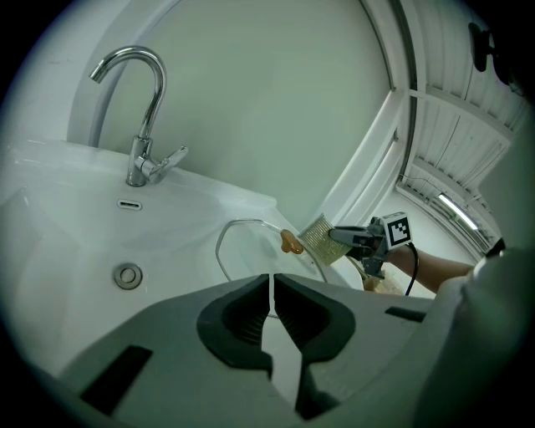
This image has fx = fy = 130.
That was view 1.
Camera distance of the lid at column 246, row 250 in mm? 286 millimetres
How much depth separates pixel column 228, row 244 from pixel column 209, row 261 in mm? 53 millimetres
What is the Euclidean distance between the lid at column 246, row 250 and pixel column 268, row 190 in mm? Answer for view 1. 519 millimetres
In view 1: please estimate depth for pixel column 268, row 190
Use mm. 750 millimetres
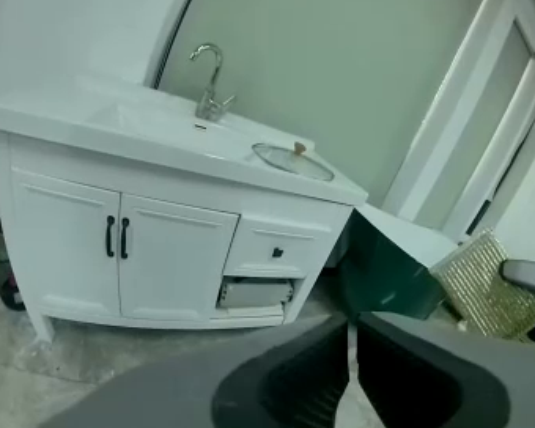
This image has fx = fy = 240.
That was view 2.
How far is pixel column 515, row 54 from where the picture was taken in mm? 1101 millimetres
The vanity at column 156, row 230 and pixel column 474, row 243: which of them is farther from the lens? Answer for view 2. The vanity at column 156, row 230
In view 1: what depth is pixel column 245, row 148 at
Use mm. 526 millimetres
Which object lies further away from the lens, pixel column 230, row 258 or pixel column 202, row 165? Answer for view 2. Pixel column 230, row 258
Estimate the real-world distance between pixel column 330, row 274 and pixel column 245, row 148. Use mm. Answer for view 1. 596 millimetres
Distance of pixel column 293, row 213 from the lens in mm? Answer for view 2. 699 millimetres
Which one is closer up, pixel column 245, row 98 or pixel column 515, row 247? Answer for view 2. Pixel column 245, row 98
